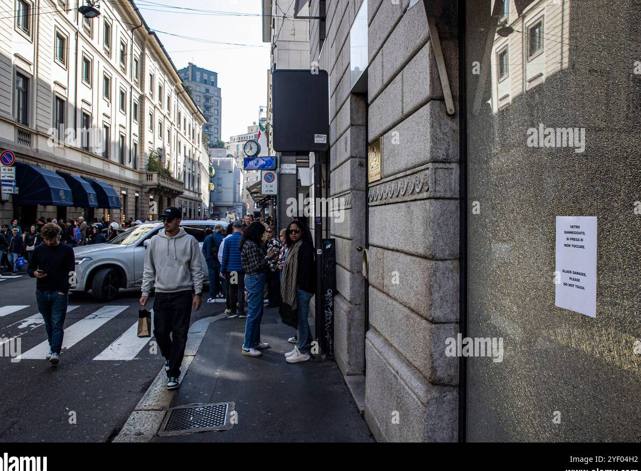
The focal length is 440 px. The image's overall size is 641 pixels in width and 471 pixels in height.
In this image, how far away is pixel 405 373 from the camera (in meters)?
3.12

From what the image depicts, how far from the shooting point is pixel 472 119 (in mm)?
2762

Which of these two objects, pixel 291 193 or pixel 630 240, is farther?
pixel 291 193

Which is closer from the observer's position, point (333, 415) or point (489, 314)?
point (489, 314)

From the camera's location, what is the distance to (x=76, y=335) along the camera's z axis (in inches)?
291

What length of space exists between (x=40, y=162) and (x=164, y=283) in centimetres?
2271

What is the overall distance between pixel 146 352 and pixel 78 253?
5.65 meters

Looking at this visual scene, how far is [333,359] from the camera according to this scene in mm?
6054

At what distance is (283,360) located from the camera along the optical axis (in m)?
6.03

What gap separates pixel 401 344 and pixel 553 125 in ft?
6.22

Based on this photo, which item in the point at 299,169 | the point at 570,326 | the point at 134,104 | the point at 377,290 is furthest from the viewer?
the point at 134,104

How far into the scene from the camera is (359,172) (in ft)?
16.9

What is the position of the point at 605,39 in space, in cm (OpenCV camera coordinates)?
(110, -76, 171)

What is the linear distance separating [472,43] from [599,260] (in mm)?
1660

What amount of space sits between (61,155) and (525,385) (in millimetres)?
29418

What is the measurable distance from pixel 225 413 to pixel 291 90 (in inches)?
175

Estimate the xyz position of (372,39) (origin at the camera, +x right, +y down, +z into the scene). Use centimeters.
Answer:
(49, -188, 421)

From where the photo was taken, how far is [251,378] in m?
5.32

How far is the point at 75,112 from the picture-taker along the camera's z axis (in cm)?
2807

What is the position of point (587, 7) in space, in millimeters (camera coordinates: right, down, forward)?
(1083, -927, 1792)

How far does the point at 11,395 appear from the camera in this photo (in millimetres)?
4739

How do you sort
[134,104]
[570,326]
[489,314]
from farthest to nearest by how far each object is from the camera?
[134,104] → [489,314] → [570,326]

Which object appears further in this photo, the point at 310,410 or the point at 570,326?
the point at 310,410
